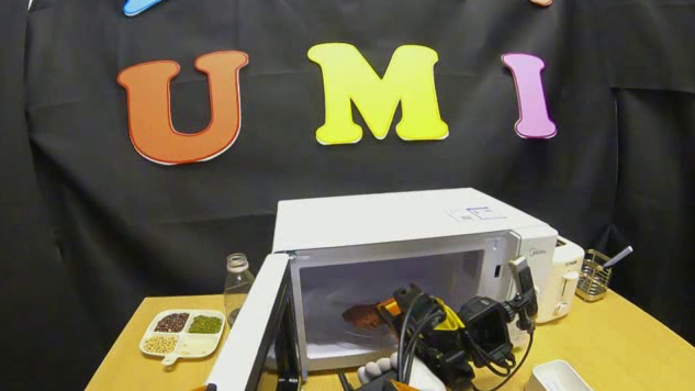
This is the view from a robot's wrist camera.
[request] camera to the white microwave at <414, 224> distance pls
Answer in centimetres.
[reply] 46.2 cm.
[request] the depth at the white appliance at <564, 277>? Answer in centimetres.
[reply] 52.1 cm.
[request] Which one's further back, the surface at <428, 105> or the surface at <548, 383>?
[reply] The surface at <428, 105>.
[request] Please report how much more distance separates the camera from the surface at <133, 162> than from the surface at <301, 331>. Answer in centimetres.
[reply] 24.6 cm.
[request] In this image, which is closer: the surface at <306, 190> or the surface at <479, 254>?
[reply] The surface at <479, 254>.
[request] If I drew a straight line from the white microwave at <414, 224> to the white appliance at <564, 277>, how long would it be? Answer in centimetres.
[reply] 32.3 cm.
[request] Find out if the surface at <251, 159> is farther than 200 cm from the camera
Write 1 for yes and 0 for no.
[reply] 0
